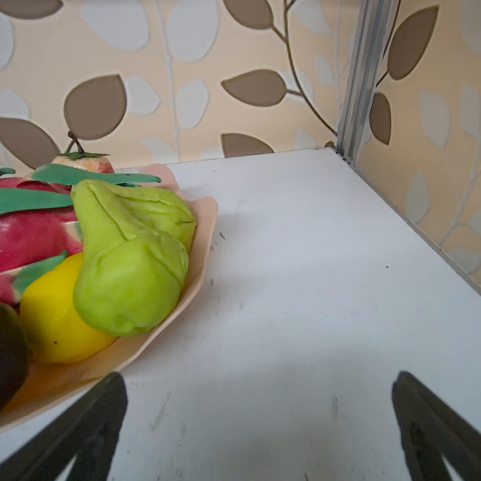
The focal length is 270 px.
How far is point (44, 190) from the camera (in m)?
0.196
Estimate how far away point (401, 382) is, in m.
0.089
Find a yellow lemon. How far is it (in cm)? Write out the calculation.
Pixel: (63, 341)
Endpoints: (45, 274), (79, 360)
Size in pixels = sqrt((79 - 45)**2 + (360 - 274)**2) = 92 px
True size ~ 5.5 cm
Distance from the camera = focal length * true size / size in pixels = 270 * 5.5 / 92 = 16.1 cm
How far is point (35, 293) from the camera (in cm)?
16.4
